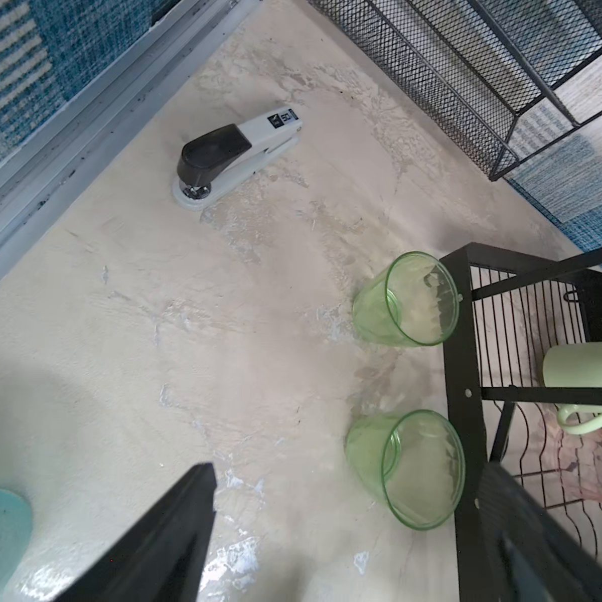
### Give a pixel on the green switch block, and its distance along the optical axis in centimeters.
not visible

### Find a stapler and give the pixel.
x=233, y=155

